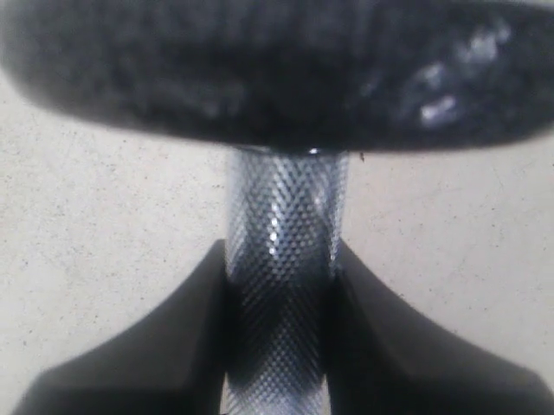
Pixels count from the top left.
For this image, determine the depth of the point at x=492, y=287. 19.0 cm.
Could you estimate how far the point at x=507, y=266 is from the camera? The camera is 19.2 cm from the point at x=507, y=266.
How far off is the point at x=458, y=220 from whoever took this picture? Around 19.3 cm.
